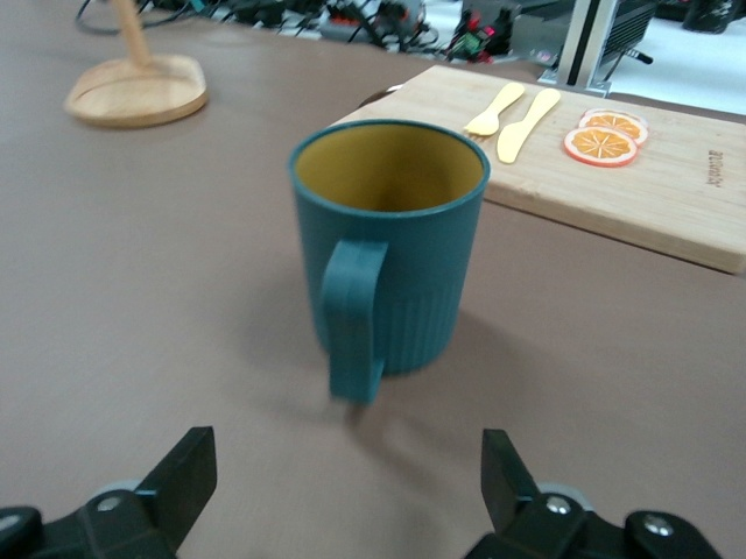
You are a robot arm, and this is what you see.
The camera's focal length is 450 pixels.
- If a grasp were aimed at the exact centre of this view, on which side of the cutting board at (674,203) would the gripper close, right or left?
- left
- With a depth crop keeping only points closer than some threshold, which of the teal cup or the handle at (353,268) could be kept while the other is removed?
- the handle
